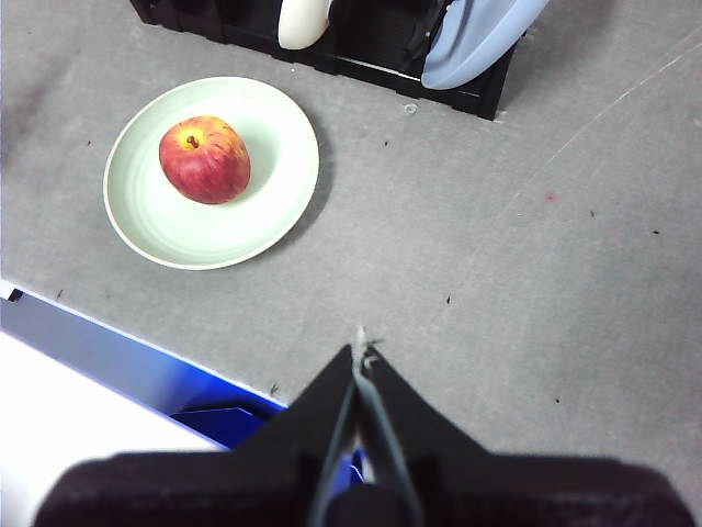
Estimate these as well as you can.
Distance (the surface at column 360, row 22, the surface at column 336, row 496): 52.7 centimetres
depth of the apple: 40.3 centimetres
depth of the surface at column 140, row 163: 47.3 centimetres
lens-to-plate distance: 45.5 centimetres
